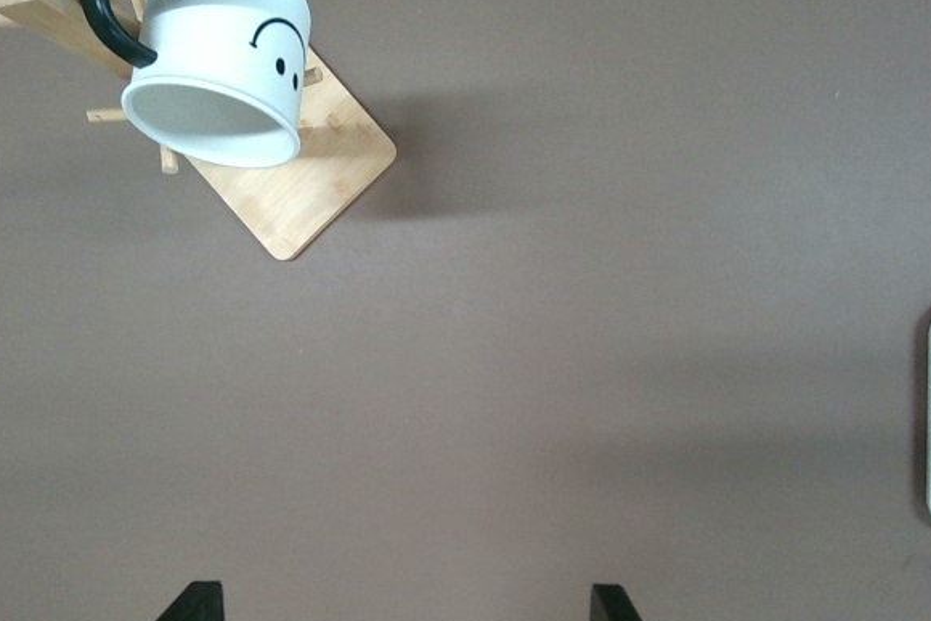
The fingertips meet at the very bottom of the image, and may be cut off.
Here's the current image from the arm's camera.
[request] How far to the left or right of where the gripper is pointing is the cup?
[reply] 10.3 cm to the left, approximately.
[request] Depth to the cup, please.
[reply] Roughly 30.5 cm from the viewpoint.
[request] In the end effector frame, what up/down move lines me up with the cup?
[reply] Approximately 21.1 cm up.
